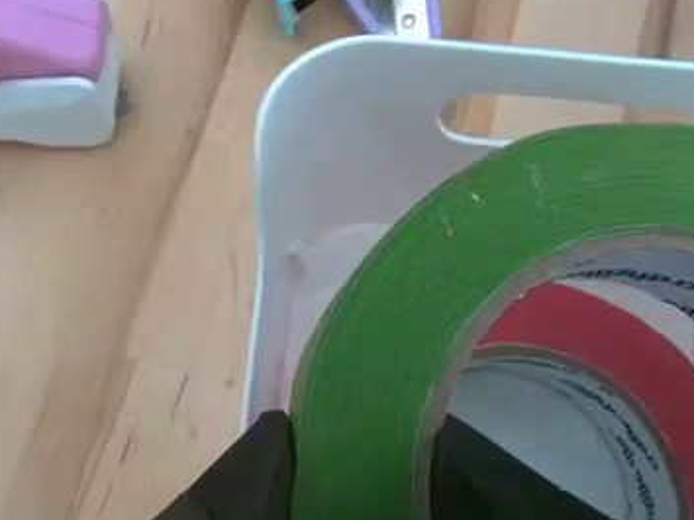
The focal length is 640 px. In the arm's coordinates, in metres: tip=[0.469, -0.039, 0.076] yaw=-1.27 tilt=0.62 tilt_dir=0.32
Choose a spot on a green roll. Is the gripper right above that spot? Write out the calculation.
Green roll: at (363, 401)
Going straight down, the gripper lands at: (356, 437)
Error right in the picture ≈ 0.000 m
Error up in the picture ≈ 0.004 m
Picture right, in the arm's axes = (cos(yaw), sin(yaw)) = (cos(-1.27), sin(-1.27)) = (0.296, -0.955)
Picture up, in the arm's axes = (-sin(yaw), cos(yaw)) = (0.955, 0.296)
Move = error right × picture right + error up × picture up = 0.000 × (0.296, -0.955) + 0.004 × (0.955, 0.296) = (0.004, 0.001) m
Target = tip + move = (0.469, -0.039) + (0.004, 0.001) = (0.473, -0.038) m
Length of the move = √(0.004² + 0.001²) = 0.004 m
Lined up (within 0.02 m)? 0.004 < 0.02, so yes
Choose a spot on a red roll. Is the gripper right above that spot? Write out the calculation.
Red roll: at (653, 397)
Going straight down, the gripper lands at: (356, 437)
Error right in the picture ≈ 0.067 m
Error up in the picture ≈ 0.012 m
Picture right, in the arm's axes = (cos(yaw), sin(yaw)) = (cos(-1.27), sin(-1.27)) = (0.296, -0.955)
Picture up, in the arm's axes = (-sin(yaw), cos(yaw)) = (0.955, 0.296)
Move = error right × picture right + error up × picture up = 0.067 × (0.296, -0.955) + 0.012 × (0.955, 0.296) = (0.031, -0.060) m
Target = tip + move = (0.469, -0.039) + (0.031, -0.060) = (0.500, -0.099) m
Length of the move = √(0.031² + (-0.060)²) = 0.068 m
Lined up (within 0.02 m)? 0.068 ≥ 0.02, so no
